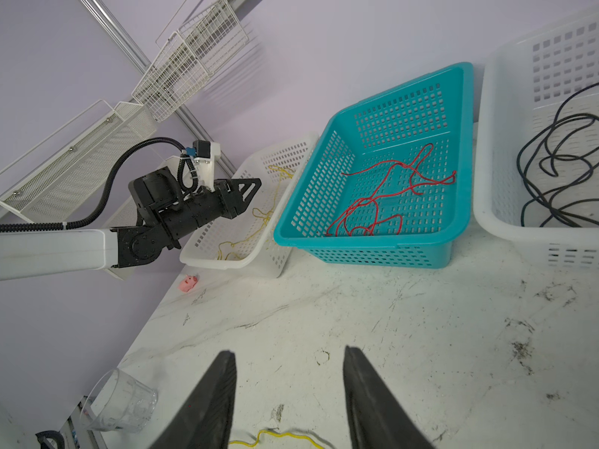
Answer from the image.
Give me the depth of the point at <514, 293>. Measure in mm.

287 mm from the camera.

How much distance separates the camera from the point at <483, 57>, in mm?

Approximately 423 mm.

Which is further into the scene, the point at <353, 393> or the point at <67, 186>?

My answer is the point at <67, 186>.

